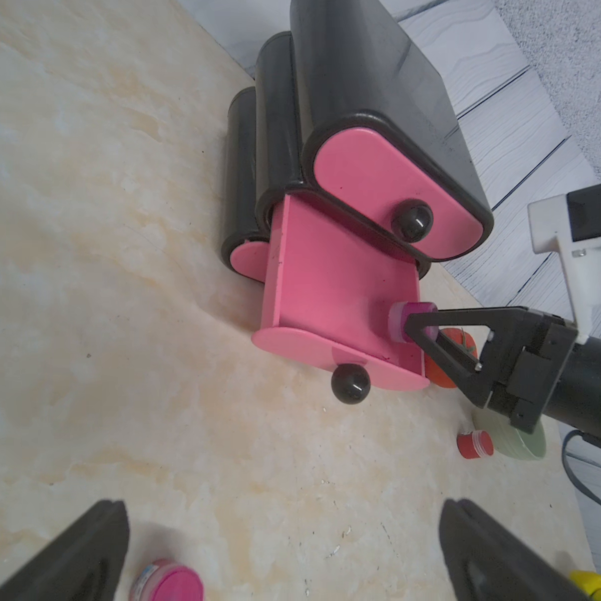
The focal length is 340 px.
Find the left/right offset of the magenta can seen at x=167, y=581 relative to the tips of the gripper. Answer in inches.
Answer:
left by 2.2 in
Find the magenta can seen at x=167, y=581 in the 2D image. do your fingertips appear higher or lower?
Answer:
higher
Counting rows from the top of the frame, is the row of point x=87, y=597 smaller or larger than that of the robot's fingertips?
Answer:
larger
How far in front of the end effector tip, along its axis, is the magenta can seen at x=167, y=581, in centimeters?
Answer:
around 3.9 cm
